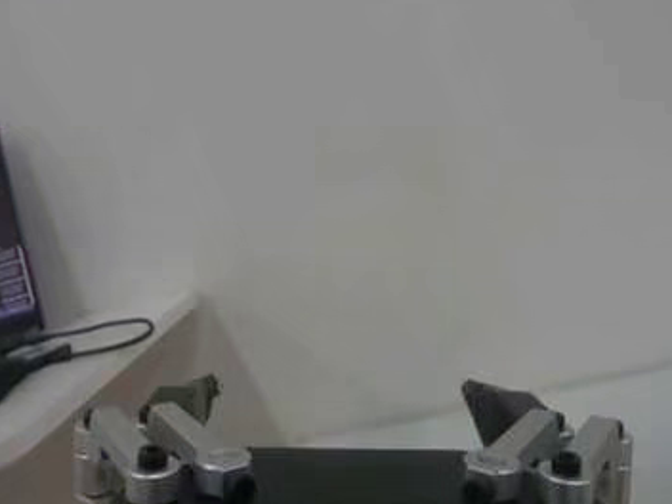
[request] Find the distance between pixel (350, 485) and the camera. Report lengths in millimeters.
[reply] 157 mm
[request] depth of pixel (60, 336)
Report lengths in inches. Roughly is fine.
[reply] 26 in
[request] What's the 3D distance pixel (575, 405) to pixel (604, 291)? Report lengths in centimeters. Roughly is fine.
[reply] 12 cm
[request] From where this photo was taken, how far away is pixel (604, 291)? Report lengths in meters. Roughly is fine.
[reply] 0.65 m
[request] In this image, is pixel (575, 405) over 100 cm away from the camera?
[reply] No
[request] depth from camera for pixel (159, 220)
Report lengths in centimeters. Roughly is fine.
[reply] 70 cm
